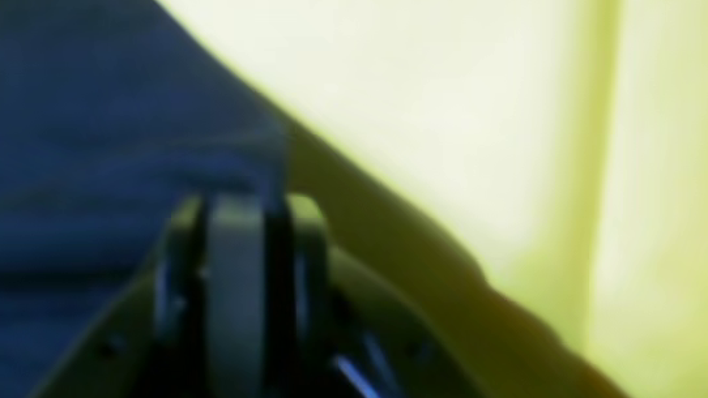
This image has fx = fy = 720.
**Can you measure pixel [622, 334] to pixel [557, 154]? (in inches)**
~2.0 in

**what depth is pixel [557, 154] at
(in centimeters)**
That's 20.6 cm.

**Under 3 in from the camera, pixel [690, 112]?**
No

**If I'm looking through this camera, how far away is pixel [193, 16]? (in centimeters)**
23.5 cm or so.

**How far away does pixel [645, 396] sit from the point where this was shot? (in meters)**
The depth is 0.180 m.

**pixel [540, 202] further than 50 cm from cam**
No

